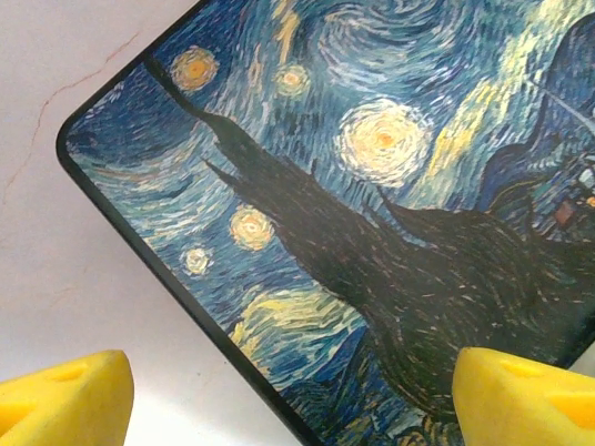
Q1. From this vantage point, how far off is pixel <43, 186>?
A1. 246 mm

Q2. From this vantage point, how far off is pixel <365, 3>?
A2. 160 mm

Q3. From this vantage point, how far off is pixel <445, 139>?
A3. 154 mm

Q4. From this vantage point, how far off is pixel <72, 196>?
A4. 244 mm

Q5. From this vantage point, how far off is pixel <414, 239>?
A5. 148 mm

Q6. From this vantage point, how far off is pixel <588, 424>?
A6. 73 mm

